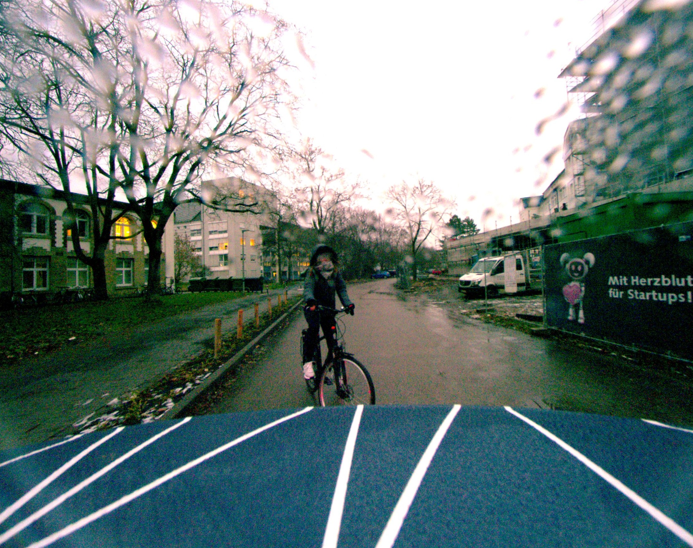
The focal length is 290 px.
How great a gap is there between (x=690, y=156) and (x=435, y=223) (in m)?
17.4

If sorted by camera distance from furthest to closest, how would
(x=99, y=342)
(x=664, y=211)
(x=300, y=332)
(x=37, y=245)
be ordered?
1. (x=37, y=245)
2. (x=99, y=342)
3. (x=664, y=211)
4. (x=300, y=332)

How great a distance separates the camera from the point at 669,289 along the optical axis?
145 inches

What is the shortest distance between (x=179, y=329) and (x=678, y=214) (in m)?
11.8

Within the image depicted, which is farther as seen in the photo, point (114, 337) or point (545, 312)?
point (114, 337)

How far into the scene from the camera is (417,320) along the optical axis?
9.67 metres

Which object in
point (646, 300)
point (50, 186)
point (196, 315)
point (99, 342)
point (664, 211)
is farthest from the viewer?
point (50, 186)

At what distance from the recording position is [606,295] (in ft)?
15.1

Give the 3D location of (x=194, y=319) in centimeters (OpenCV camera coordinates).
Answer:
(-521, 157, 1033)

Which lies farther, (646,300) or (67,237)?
(67,237)

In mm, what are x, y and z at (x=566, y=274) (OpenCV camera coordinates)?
(4448, 5, 5565)

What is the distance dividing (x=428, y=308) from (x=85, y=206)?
25.4 metres

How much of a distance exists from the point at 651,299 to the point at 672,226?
2273mm

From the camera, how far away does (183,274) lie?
4786cm

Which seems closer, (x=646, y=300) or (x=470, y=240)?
(x=646, y=300)

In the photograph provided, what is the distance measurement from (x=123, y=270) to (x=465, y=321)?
26714mm

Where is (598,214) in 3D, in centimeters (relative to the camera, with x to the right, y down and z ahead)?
(549, -129, 588)

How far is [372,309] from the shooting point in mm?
12935

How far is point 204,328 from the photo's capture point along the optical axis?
8657mm

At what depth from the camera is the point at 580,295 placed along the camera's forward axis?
518cm

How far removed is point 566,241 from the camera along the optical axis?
7.11m

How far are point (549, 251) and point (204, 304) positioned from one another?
47.4ft

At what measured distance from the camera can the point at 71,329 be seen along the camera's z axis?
9.11 meters
